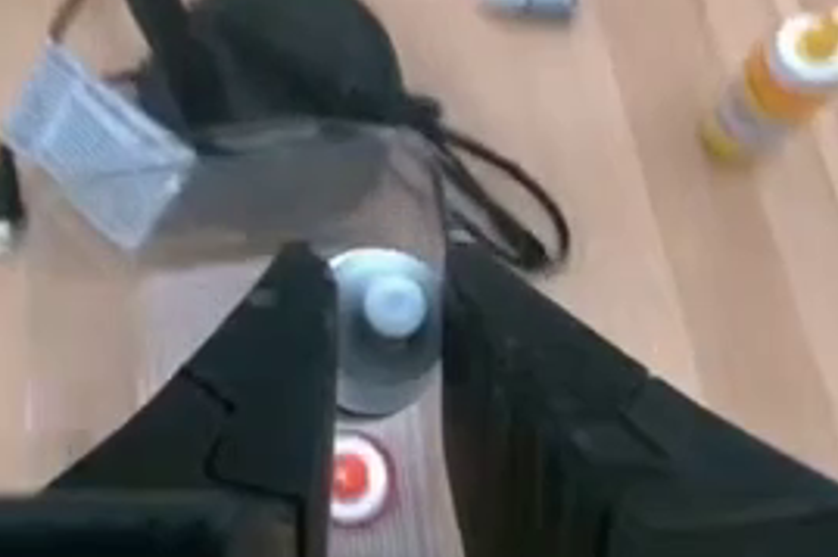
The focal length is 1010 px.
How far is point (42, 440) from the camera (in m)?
0.46
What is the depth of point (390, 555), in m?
0.42
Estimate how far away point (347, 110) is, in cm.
45.1
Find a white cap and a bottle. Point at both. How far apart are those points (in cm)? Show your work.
White cap: at (397, 300), depth: about 10.3 cm
Bottle: at (783, 85), depth: about 38.5 cm
Difference in the image plane: about 18.1 cm
Depth difference = 38.5 - 10.3 = 28.2 cm
Straight-line distance = sqrt(difference in the image plane^2 + depth difference^2) = sqrt(18.1^2 + 28.2^2) = 33.5 cm
